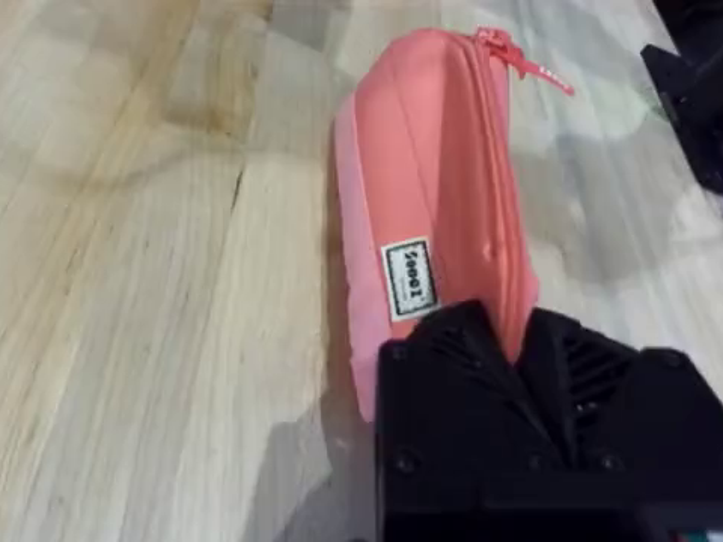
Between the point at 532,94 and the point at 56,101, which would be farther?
the point at 532,94

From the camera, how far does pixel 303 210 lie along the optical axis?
11.63 inches

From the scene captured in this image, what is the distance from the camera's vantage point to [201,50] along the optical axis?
0.333 m

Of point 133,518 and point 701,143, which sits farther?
point 701,143

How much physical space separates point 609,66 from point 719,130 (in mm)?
117

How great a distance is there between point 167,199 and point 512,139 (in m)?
0.258

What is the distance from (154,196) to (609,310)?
0.901ft

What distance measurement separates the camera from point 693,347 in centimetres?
35.6

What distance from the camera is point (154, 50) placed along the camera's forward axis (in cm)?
31.9

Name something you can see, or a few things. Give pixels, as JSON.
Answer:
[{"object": "small white label", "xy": [410, 282]}, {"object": "cloth", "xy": [437, 226]}]

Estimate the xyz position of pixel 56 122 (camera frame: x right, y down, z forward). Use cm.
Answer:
(-14.8, -7.2, 26.8)

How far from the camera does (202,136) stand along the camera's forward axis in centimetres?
29.7

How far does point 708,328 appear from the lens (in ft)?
1.220

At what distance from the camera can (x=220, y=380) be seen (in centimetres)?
22.9

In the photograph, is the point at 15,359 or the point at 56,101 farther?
the point at 56,101

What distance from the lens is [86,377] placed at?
8.29 inches

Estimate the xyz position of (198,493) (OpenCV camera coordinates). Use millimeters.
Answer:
(-61, 82, 203)

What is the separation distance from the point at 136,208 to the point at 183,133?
2.25 inches
